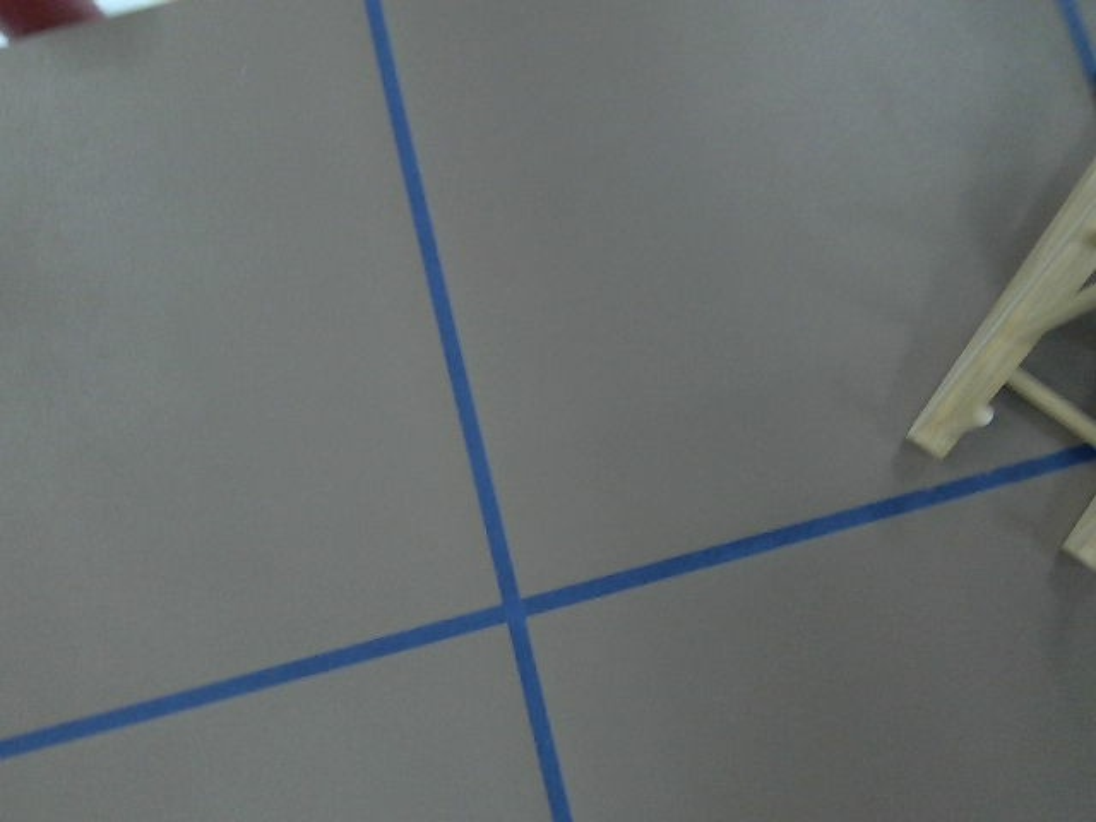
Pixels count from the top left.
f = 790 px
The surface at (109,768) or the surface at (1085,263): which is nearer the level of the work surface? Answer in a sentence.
Of the surface at (109,768) and the surface at (1085,263), the surface at (109,768) is lower.
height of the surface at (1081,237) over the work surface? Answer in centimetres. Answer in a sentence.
Relative to the work surface, the height of the surface at (1081,237) is 5.0 cm.
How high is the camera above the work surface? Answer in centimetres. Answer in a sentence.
The camera is 44.3 cm above the work surface.
